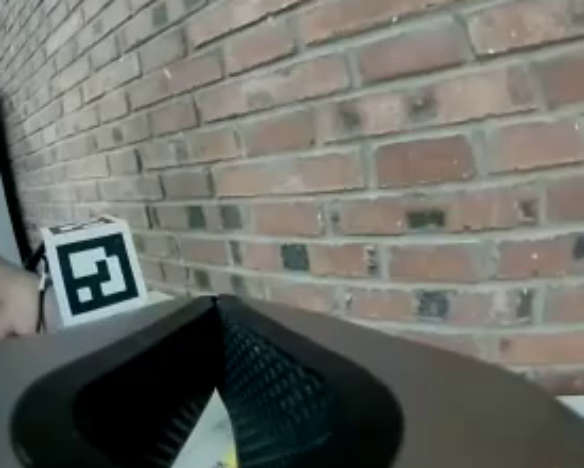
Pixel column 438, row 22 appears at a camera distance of 0.273 m.
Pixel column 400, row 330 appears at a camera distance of 0.433 m.
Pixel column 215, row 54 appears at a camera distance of 0.396 m.
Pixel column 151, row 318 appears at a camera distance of 0.097 m.
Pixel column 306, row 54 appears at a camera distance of 0.347 m.
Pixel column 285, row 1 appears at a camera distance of 0.325 m.
